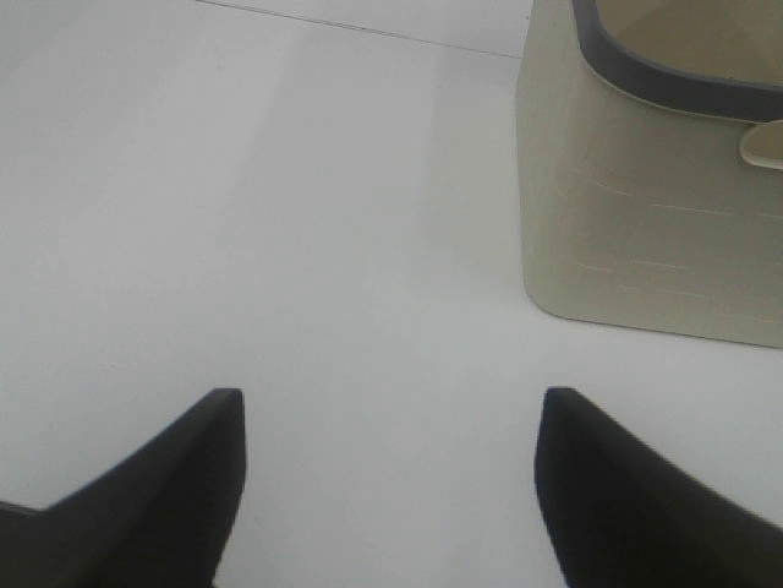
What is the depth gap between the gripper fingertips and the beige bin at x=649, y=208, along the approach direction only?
Looks like 240 millimeters.

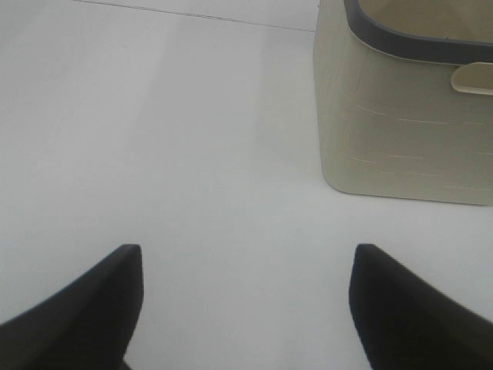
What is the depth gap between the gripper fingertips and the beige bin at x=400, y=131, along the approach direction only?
Looks like 248 millimeters.

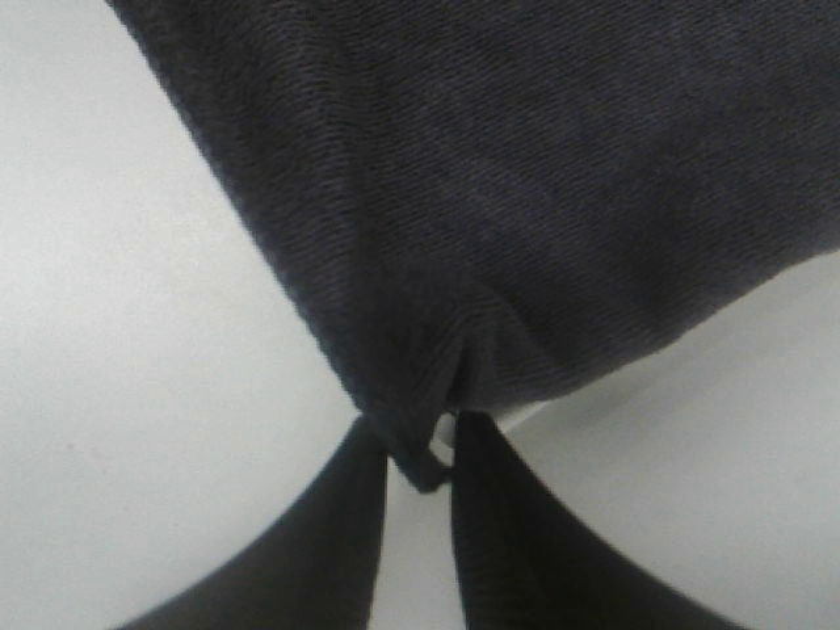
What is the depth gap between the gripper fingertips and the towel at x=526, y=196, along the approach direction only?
Looks like 28 millimeters.

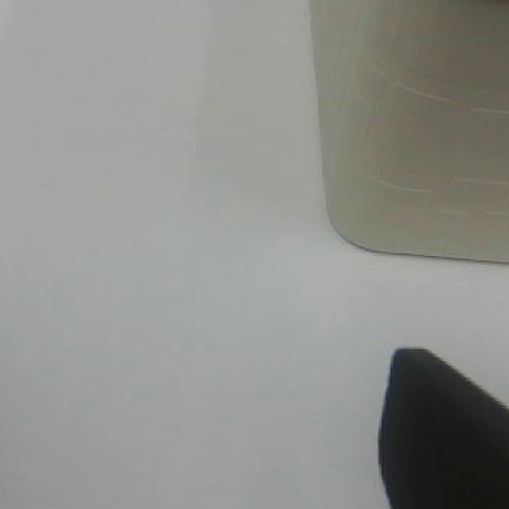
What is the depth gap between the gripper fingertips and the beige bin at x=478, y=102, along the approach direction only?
Looks like 239 millimeters.

